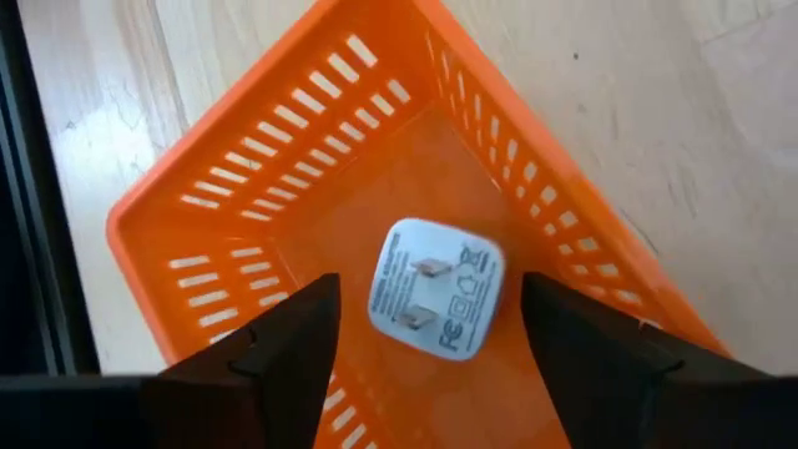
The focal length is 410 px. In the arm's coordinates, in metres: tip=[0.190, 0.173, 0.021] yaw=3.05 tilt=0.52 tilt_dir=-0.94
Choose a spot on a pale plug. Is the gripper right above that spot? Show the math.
Pale plug: at (434, 287)
Where the gripper would land: (435, 290)
Gap right in the image ≈ 0.001 m
Gap up in the image ≈ 0.001 m
Image right, in the arm's axes = (cos(yaw), sin(yaw)) = (cos(3.05), sin(3.05)) = (-0.996, 0.091)
Image up, in the arm's axes = (-sin(yaw), cos(yaw)) = (-0.091, -0.996)
Move = gap right × image right + gap up × image up = 0.001 × (-0.996, 0.091) + 0.001 × (-0.091, -0.996) = (-0.001, -0.001) m
New position = tip + move = (0.190, 0.173) + (-0.001, -0.001) = (0.189, 0.172) m
Distance to move = √((-0.001)² + (-0.001)²) = 0.001 m
Lined up (within 0.02 m)? 0.001 < 0.02, so yes
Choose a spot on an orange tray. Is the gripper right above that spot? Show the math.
Orange tray: at (237, 187)
Where the gripper would land: (435, 290)
Gap right in the image ≈ -0.068 m
Gap up in the image ≈ 0.030 m
Image right, in the arm's axes = (cos(yaw), sin(yaw)) = (cos(3.05), sin(3.05)) = (-0.996, 0.091)
Image up, in the arm's axes = (-sin(yaw), cos(yaw)) = (-0.091, -0.996)
Move = gap right × image right + gap up × image up = -0.068 × (-0.996, 0.091) + 0.030 × (-0.091, -0.996) = (0.065, -0.036) m
New position = tip + move = (0.190, 0.173) + (0.065, -0.036) = (0.255, 0.137) m
Distance to move = √(0.065² + (-0.036)²) = 0.074 m
Lined up (within 0.02 m)? 0.074 ≥ 0.02, so no
